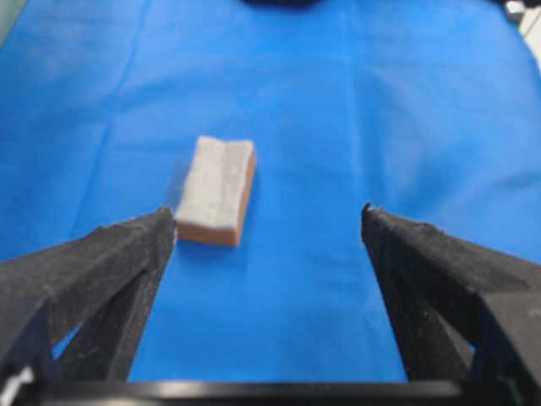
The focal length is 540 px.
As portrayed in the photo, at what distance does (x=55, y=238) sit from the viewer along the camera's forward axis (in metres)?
0.476

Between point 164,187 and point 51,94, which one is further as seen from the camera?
point 51,94

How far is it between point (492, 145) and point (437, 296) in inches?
19.90

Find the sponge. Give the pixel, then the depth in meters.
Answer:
[217,190], 0.480 meters

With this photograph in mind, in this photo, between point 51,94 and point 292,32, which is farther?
point 292,32

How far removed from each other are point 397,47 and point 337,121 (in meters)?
0.167

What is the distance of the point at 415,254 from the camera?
12.0 centimetres

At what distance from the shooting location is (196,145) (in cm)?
55.7

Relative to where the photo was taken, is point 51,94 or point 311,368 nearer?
point 311,368

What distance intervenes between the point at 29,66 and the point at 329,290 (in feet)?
1.453

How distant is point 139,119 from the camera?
22.78 inches

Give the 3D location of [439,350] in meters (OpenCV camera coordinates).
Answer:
(0.042, 0.035, 0.126)

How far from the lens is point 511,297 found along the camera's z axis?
0.091 m

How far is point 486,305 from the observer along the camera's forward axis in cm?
8.9

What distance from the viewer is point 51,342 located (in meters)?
0.092

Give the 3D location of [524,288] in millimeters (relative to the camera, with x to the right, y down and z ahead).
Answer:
(46, 16, 93)

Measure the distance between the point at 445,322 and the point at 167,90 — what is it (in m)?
0.526

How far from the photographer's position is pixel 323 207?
50.6 centimetres
